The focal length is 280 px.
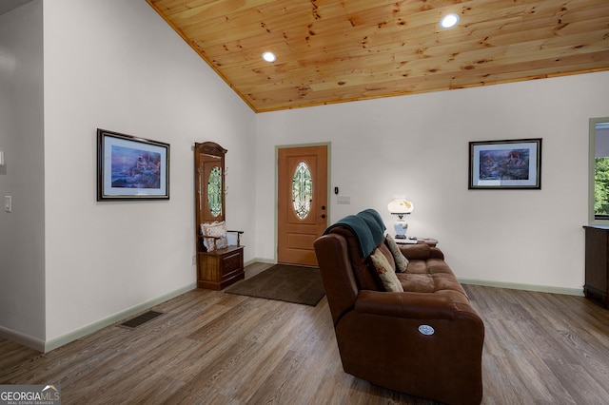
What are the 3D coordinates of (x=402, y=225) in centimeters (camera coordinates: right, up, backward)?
(138, -33, -398)

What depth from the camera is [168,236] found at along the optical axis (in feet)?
11.1

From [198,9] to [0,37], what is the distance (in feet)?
5.81

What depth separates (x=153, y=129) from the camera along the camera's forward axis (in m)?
3.16

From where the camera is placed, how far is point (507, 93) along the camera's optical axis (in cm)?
373

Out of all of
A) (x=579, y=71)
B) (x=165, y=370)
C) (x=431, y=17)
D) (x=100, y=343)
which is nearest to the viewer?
(x=165, y=370)

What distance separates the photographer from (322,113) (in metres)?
4.70

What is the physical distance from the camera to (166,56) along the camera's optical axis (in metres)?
3.30

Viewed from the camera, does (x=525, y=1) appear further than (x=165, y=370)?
Yes

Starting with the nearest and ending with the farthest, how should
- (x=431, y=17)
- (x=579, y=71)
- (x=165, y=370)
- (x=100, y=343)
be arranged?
(x=165, y=370), (x=100, y=343), (x=431, y=17), (x=579, y=71)

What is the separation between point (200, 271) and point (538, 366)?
3.56 metres

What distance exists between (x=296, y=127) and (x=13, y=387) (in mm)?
4313

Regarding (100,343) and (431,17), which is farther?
(431,17)

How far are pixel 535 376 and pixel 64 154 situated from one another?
3.94 metres

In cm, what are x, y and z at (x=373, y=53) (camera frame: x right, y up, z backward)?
(85, 183, -347)

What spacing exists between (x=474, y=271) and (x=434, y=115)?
2.27 meters

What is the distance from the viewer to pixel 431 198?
13.5 ft

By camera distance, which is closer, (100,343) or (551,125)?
(100,343)

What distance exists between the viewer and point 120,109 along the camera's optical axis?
110 inches

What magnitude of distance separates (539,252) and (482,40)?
8.96 feet

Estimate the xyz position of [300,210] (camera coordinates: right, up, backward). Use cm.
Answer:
(-7, -14, -491)

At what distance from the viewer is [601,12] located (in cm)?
270

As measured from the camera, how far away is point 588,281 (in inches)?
134
